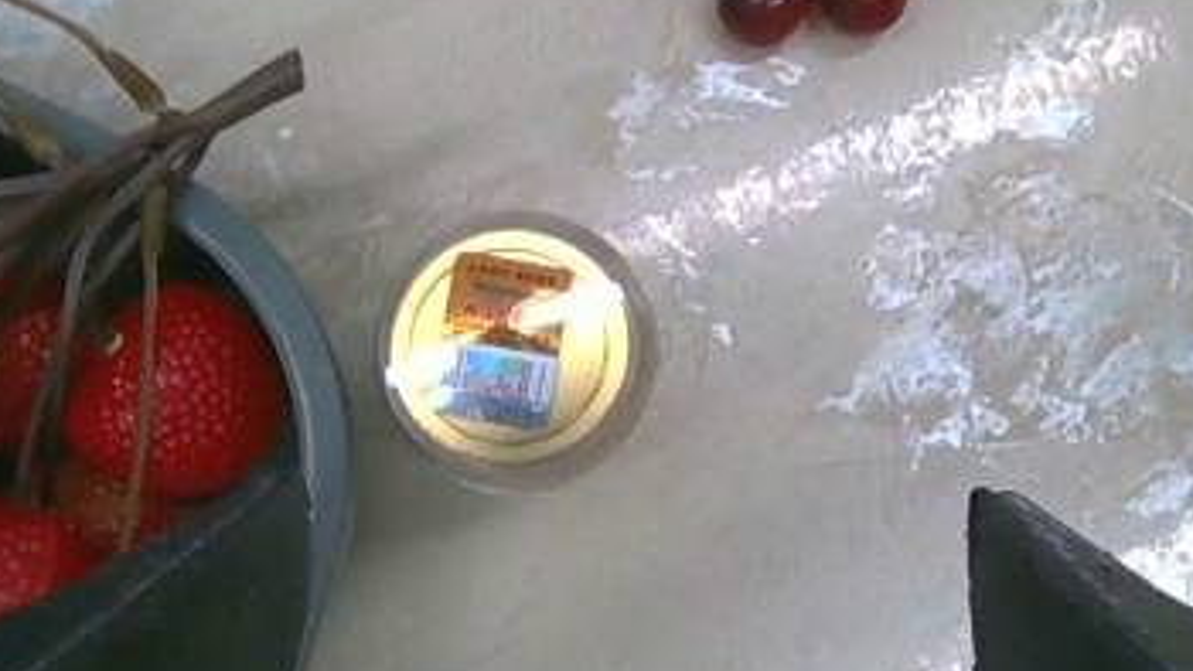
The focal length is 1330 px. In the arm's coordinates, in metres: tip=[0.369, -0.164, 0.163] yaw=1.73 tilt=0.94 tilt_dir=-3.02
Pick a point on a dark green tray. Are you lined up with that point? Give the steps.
Dark green tray: pixel (277, 328)
Where the gripper would land if it went straight down: (624, 463)
Error right in the picture: about -0.061 m
Error up in the picture: about 0.025 m
Picture right, in the arm's axes = (cos(yaw), sin(yaw)) = (cos(1.73), sin(1.73)) = (-0.159, 0.987)
Picture up, in the arm's axes = (-sin(yaw), cos(yaw)) = (-0.987, -0.159)
Move = error right * picture right + error up * picture up = -0.061 * (-0.159, 0.987) + 0.025 * (-0.987, -0.159) = (-0.015, -0.064) m
Goal = tip + move = (0.369, -0.164) + (-0.015, -0.064) = (0.354, -0.228) m
Distance to move = sqrt((-0.015)^2 + (-0.064)^2) = 0.066 m
Lined up (within 0.02 m)? 0.066 >= 0.02, so no
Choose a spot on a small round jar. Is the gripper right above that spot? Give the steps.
Small round jar: pixel (516, 355)
Where the gripper would land if it went straight down: (624, 463)
Error right in the picture: about -0.017 m
Error up in the picture: about 0.019 m
Picture right, in the arm's axes = (cos(yaw), sin(yaw)) = (cos(1.73), sin(1.73)) = (-0.159, 0.987)
Picture up, in the arm's axes = (-sin(yaw), cos(yaw)) = (-0.987, -0.159)
Move = error right * picture right + error up * picture up = -0.017 * (-0.159, 0.987) + 0.019 * (-0.987, -0.159) = (-0.016, -0.020) m
Goal = tip + move = (0.369, -0.164) + (-0.016, -0.020) = (0.353, -0.184) m
Distance to move = sqrt((-0.016)^2 + (-0.020)^2) = 0.026 m
Lined up (within 0.02 m)? 0.026 >= 0.02, so no
